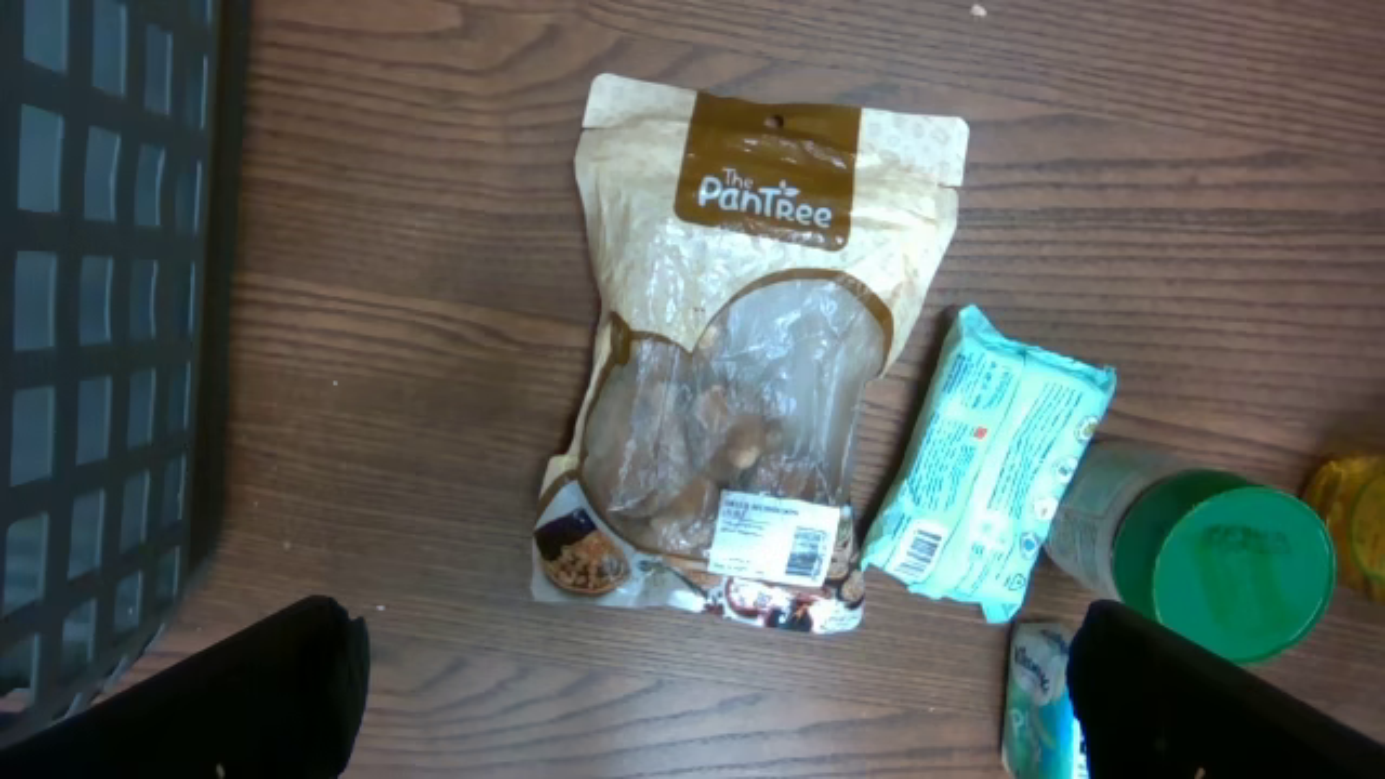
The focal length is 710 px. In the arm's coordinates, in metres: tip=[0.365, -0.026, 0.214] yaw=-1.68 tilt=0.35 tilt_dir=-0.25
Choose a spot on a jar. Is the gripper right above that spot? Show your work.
Jar: at (1195, 544)
Where the gripper would land: (671, 426)
Offset right in the image ≈ 0.182 m
Offset up in the image ≈ -0.033 m
Image right, in the arm's axes = (cos(yaw), sin(yaw)) = (cos(-1.68), sin(-1.68)) = (-0.109, -0.994)
Image up, in the arm's axes = (-sin(yaw), cos(yaw)) = (0.994, -0.109)
Move = offset right · image right + offset up · image up = 0.182 · (-0.109, -0.994) + (-0.033) · (0.994, -0.109) = (-0.053, -0.177) m
Goal = tip + move = (0.365, -0.026) + (-0.053, -0.177) = (0.312, -0.203) m
Distance to move = √((-0.053)² + (-0.177)²) = 0.185 m
Lined up (within 0.02 m)? 0.185 ≥ 0.02, so no
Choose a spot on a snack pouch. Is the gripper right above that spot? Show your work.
Snack pouch: at (771, 208)
Where the gripper would land: (671, 426)
Offset right in the image ≈ 0.039 m
Offset up in the image ≈ 0.087 m
Image right, in the arm's axes = (cos(yaw), sin(yaw)) = (cos(-1.68), sin(-1.68)) = (-0.109, -0.994)
Image up, in the arm's axes = (-sin(yaw), cos(yaw)) = (0.994, -0.109)
Move = offset right · image right + offset up · image up = 0.039 · (-0.109, -0.994) + 0.087 · (0.994, -0.109) = (0.082, -0.048) m
Goal = tip + move = (0.365, -0.026) + (0.082, -0.048) = (0.447, -0.074) m
Distance to move = √(0.082² + (-0.048)²) = 0.095 m
Lined up (within 0.02 m)? 0.095 ≥ 0.02, so no
